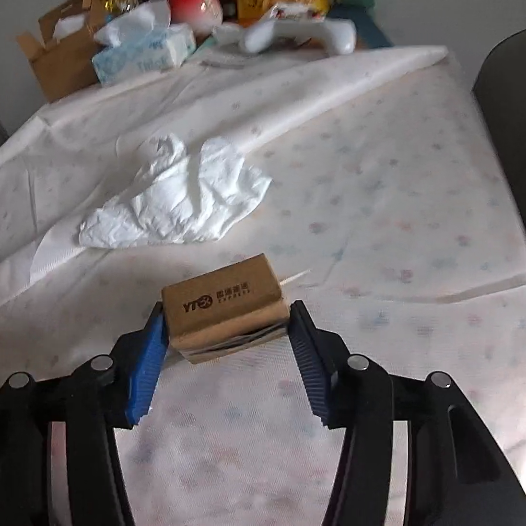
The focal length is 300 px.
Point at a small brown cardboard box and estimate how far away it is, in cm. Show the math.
Pixel: (226, 308)
Endpoints: (166, 330), (282, 291)
Span in the image = sqrt((282 - 166)^2 + (330 - 291)^2) = 122 px
Physical span ≈ 4.6 cm
Distance = focal length * physical span / span in the image = 300 * 4.6 / 122 = 11.3 cm
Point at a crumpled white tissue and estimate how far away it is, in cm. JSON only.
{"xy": [180, 195], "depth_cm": 16.3}
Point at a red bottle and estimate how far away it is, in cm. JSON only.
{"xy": [194, 6], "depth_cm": 39.3}
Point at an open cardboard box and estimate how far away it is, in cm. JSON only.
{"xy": [60, 52], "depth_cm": 38.0}
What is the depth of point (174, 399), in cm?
11.9
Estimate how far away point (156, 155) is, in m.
0.184
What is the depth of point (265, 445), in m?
0.098
